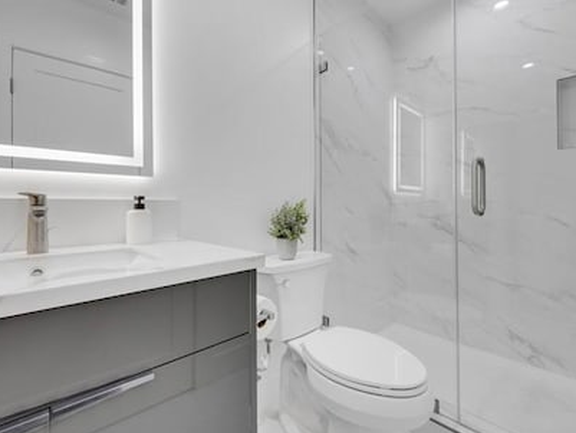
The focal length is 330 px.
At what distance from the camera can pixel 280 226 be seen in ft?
4.80

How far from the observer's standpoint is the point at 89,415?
0.61 meters

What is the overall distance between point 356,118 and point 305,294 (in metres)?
1.15

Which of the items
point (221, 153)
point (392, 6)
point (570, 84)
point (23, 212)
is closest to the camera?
point (23, 212)

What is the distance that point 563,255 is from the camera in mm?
1689

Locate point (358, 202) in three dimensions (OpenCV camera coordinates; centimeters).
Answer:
(43, -9, 203)

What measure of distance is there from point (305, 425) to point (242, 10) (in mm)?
1770

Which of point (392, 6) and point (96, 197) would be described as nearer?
point (96, 197)

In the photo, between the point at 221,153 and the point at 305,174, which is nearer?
the point at 221,153

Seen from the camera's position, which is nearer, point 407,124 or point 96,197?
point 96,197

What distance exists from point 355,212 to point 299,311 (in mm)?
833

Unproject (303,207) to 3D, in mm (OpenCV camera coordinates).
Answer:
(74, -45, 1556)

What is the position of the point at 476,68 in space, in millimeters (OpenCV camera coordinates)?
(1069, -845, 1856)

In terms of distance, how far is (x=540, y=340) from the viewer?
176cm

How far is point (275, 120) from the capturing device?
1.59m

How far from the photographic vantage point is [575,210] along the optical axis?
64.7 inches

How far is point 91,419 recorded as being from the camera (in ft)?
2.01

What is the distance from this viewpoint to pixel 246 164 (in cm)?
147

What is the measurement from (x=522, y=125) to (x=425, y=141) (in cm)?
48

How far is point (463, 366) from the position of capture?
1793 millimetres

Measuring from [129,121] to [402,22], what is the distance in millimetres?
1825

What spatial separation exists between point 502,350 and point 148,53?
2241 millimetres

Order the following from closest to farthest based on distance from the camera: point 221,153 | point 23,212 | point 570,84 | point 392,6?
point 23,212 < point 221,153 < point 570,84 < point 392,6
